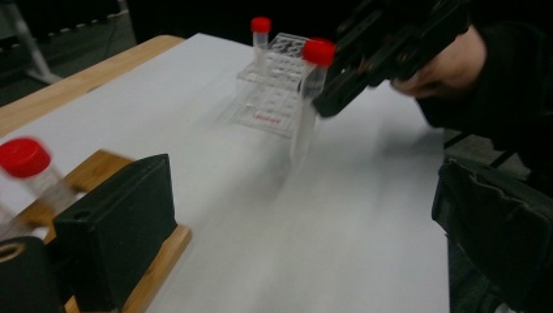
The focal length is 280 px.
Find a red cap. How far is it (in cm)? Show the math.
Location: (25, 158)
Edge pixels: (17, 138), (30, 175)
Size in pixels = sqrt((30 - 17)^2 + (175 - 138)^2) = 39 px
Actual size: about 2.1 cm
Distance from the camera = focal length * actual size / size in pixels = 280 * 2.1 / 39 = 15.1 cm
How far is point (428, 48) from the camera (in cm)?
19.8
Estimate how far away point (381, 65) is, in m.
0.20
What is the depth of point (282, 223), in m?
0.28
